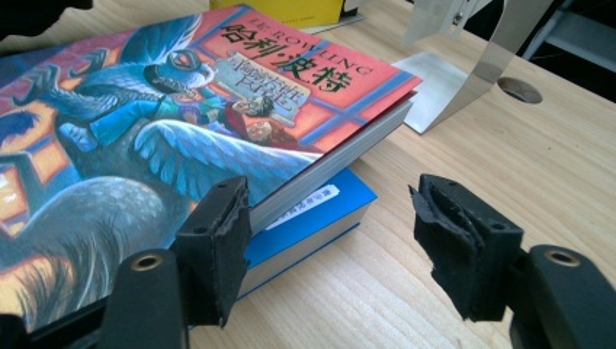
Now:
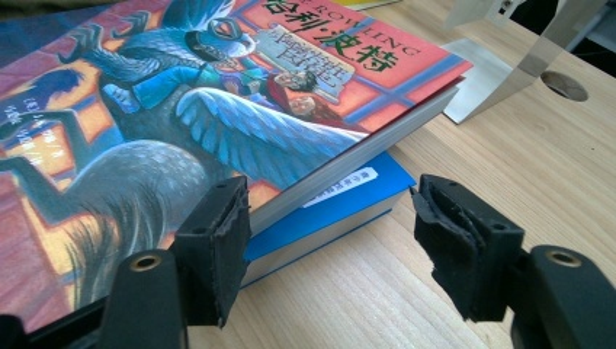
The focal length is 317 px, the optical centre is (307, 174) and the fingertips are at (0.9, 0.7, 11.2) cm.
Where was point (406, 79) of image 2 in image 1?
[359, 98]
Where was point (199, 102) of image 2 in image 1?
[157, 134]
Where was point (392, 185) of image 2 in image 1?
[356, 199]
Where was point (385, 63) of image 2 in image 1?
[340, 83]
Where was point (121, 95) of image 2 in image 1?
[78, 133]
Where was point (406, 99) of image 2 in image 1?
[358, 117]
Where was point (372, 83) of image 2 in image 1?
[327, 104]
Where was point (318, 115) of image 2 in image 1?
[275, 139]
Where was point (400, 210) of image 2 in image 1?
[368, 223]
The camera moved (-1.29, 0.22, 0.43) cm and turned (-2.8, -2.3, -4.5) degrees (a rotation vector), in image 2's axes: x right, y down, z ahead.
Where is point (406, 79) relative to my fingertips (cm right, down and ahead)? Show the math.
Match in image 1: (359, 98)
Lens distortion: small
With the camera's turn undone = (359, 98) rotated by (2.8, 2.3, 4.5) degrees = (379, 86)
Shift in x = 379 - 406 = -27 px
Pixels from centre = 379 - 307 = 72 px
Depth = (focal length * move right - pixels from centre * move ahead) / shift = (317 * (-1.29) - 72 * 0.43) / (-27) = (-408.93 - 30.96) / (-27) = -439.89 / (-27) = 16.3 cm
Right of the camera = (x - centre x) * depth / focal length = (406 - 307) * 16.3 / 317 = 5.1 cm
Down from the camera = (y - centre y) * depth / focal length = (79 - 174) * 16.3 / 317 = -4.9 cm
From the fingertips = (right, down, depth) - fingertips = (5.1, -4.9, 16.3) - (0.9, 0.7, 11.2) = (4.2, -5.6, 5.1) cm
Between the fingers? no
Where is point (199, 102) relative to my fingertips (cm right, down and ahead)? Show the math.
Match in image 1: (157, 134)
Lens distortion: small
With the camera's turn undone = (157, 134) rotated by (2.8, 2.3, 4.5) degrees = (175, 108)
Shift in x = 175 - 199 = -24 px
Pixels from centre = 175 - 307 = -132 px
Depth = (focal length * move right - pixels from centre * move ahead) / shift = (317 * (-1.29) - (-132) * 0.43) / (-24) = (-408.93 - (-56.76)) / (-24) = -352.17 / (-24) = 14.7 cm
Right of the camera = (x - centre x) * depth / focal length = (199 - 307) * 14.7 / 317 = -5.0 cm
Down from the camera = (y - centre y) * depth / focal length = (102 - 174) * 14.7 / 317 = -3.3 cm
From the fingertips = (right, down, depth) - fingertips = (-5.0, -3.3, 14.7) - (0.9, 0.7, 11.2) = (-5.9, -4.0, 3.5) cm
Between the fingers? no
